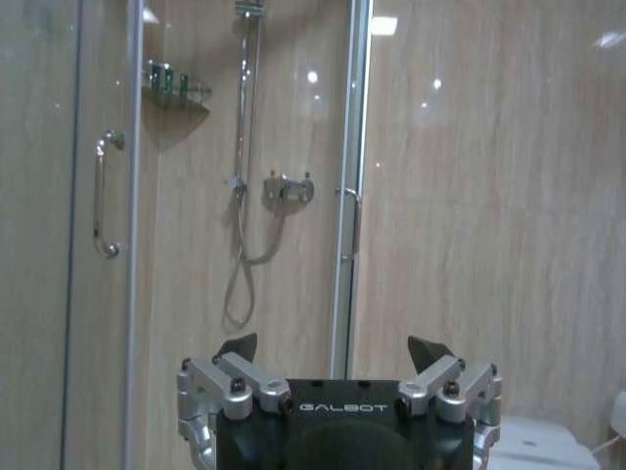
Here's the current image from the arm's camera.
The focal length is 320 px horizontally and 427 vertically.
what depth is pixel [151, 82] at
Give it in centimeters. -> 118.3
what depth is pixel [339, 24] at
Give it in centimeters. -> 132.9
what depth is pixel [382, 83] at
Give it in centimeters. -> 132.1
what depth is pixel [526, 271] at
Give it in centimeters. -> 127.3
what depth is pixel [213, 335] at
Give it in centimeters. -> 131.3
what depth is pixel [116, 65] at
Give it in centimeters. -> 57.6
